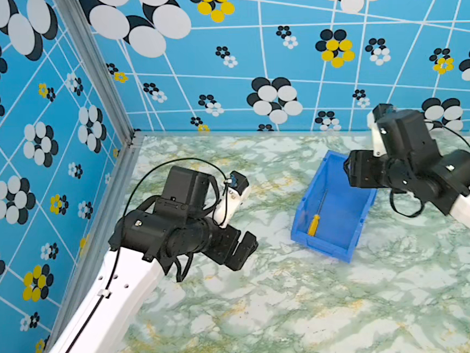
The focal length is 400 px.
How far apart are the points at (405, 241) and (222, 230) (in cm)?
51.6
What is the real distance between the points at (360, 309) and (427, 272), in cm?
18.8
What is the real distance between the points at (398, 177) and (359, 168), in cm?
8.7
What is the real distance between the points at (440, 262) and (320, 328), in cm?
33.1
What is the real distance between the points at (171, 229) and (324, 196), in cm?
61.2
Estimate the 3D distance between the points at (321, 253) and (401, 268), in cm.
19.4
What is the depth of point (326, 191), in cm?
108.7
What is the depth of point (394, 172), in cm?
63.5
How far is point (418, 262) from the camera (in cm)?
95.9
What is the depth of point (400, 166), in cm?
62.1
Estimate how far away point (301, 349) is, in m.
0.836
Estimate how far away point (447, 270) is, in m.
0.948
